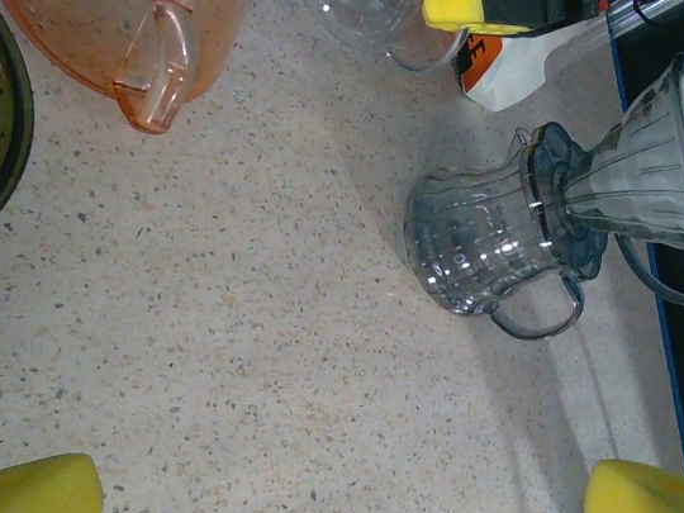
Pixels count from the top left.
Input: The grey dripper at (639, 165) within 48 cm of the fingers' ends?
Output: Yes.
